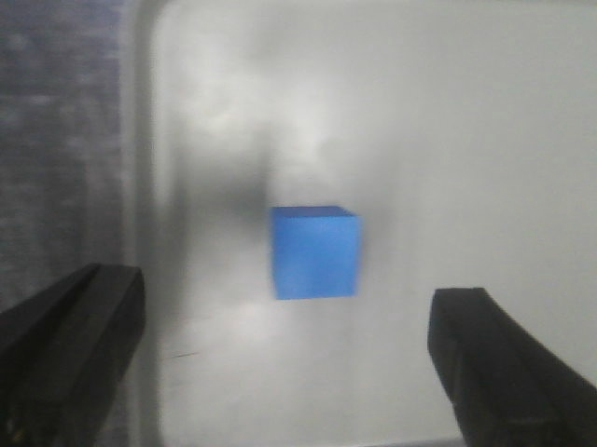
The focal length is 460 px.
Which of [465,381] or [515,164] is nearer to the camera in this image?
[465,381]

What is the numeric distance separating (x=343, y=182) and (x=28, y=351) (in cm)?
17.9

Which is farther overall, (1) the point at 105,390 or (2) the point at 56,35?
(2) the point at 56,35

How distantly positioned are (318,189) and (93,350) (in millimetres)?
166

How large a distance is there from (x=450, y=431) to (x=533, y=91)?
0.194 m

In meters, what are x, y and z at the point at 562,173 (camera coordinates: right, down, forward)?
(0.151, -0.015, 0.256)

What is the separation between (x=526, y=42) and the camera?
243mm

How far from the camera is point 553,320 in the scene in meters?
0.270

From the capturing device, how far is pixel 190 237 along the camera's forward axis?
236 millimetres

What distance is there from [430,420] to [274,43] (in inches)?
8.74

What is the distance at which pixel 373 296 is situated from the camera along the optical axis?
0.832 feet

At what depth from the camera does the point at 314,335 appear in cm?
25.4

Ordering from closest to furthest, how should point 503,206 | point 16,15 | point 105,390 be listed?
1. point 105,390
2. point 16,15
3. point 503,206

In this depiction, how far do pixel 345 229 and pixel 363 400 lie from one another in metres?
0.117

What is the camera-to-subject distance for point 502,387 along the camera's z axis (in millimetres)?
85

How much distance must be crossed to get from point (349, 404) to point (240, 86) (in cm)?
18.2

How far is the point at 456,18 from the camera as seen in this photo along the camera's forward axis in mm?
236

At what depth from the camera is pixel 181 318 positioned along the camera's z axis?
24.3 cm

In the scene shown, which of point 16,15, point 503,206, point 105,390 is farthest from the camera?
point 503,206

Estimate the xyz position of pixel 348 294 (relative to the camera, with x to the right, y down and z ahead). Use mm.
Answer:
(26, 41, 201)

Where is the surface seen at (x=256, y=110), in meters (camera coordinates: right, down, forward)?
(-0.016, -0.045, 0.230)

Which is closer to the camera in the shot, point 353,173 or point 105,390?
point 105,390

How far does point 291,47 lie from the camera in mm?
227
